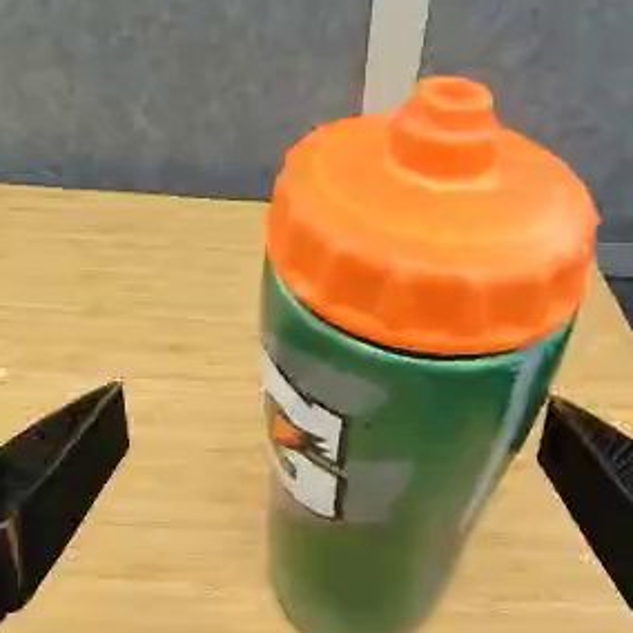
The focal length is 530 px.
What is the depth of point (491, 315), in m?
0.097
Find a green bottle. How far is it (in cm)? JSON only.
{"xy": [368, 518], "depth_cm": 14.2}
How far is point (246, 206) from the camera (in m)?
0.468
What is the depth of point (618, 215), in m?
0.508
